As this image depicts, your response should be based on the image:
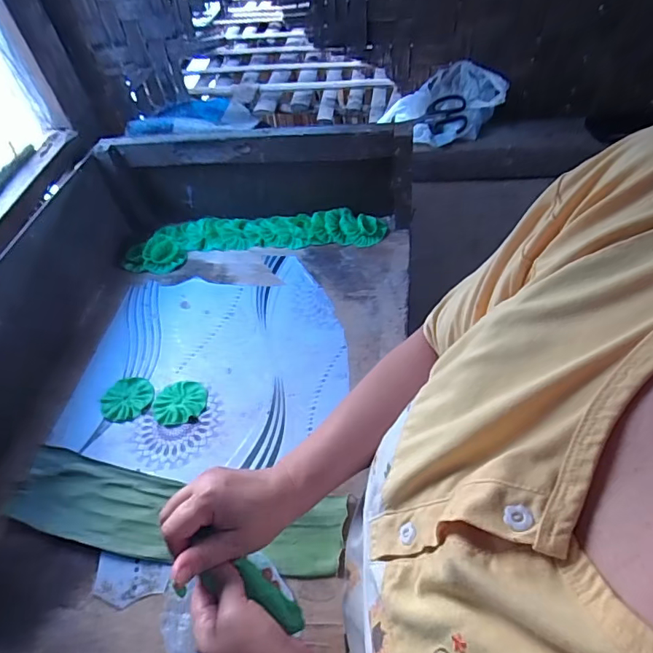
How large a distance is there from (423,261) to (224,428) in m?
0.595

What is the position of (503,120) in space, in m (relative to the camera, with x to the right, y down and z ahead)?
(0.324, -0.376, 0.887)

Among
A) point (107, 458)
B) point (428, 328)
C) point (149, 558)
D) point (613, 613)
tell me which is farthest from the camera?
point (107, 458)

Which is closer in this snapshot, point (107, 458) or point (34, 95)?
point (107, 458)

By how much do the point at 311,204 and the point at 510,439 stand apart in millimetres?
715

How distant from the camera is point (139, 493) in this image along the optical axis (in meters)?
0.607

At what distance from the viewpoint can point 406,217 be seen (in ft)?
2.812

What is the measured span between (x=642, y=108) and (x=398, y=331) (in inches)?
21.90

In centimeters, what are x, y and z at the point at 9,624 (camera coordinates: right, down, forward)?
(-34.4, 32.3, 52.8)

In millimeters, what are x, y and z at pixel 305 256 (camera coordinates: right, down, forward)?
(-37, -125, 865)

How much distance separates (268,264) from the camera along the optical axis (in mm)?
865

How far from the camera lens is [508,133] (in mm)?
866

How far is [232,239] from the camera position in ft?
2.955

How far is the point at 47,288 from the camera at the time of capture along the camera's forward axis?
75.7 cm

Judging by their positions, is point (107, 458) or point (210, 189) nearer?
point (107, 458)

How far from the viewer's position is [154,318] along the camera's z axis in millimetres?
806

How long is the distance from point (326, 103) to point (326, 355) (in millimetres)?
574

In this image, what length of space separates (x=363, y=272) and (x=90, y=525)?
0.533 m

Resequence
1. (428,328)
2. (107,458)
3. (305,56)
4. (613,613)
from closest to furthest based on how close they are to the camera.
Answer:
(613,613), (428,328), (107,458), (305,56)

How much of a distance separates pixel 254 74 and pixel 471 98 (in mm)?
484

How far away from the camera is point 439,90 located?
0.857 metres

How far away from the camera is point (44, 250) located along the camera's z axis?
0.765 metres
